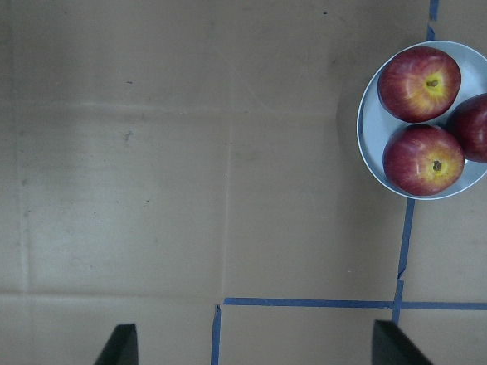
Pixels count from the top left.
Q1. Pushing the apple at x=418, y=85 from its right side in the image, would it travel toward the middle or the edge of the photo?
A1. the middle

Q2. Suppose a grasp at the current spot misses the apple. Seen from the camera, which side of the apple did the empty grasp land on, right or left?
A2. left

